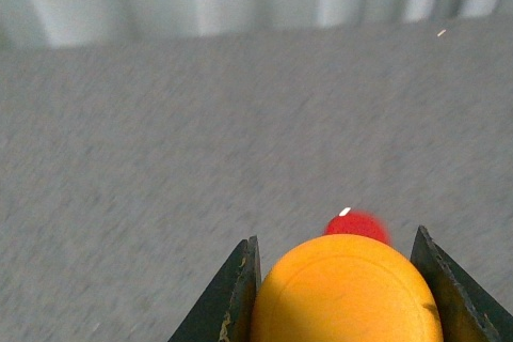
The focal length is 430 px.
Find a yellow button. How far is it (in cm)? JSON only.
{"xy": [346, 333], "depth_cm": 7.7}
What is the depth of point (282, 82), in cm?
44.7
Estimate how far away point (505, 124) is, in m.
0.42
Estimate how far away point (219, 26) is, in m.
0.49
